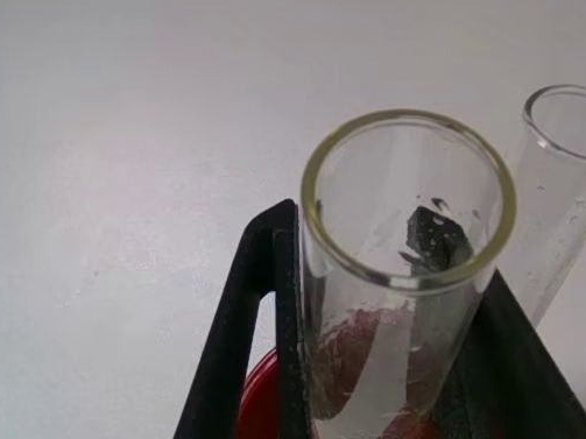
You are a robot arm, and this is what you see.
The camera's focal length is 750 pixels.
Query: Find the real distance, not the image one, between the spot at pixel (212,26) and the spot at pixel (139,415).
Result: Roughly 15.7 cm
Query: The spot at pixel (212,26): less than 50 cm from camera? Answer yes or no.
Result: Yes
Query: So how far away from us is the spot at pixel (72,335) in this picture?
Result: Roughly 29.1 cm
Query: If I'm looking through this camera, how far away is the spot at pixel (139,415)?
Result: Roughly 27.8 cm
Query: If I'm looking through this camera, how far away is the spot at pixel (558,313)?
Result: Roughly 25.4 cm
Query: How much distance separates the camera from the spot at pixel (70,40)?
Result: Roughly 32.4 cm
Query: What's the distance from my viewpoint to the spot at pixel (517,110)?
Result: Roughly 27.5 cm
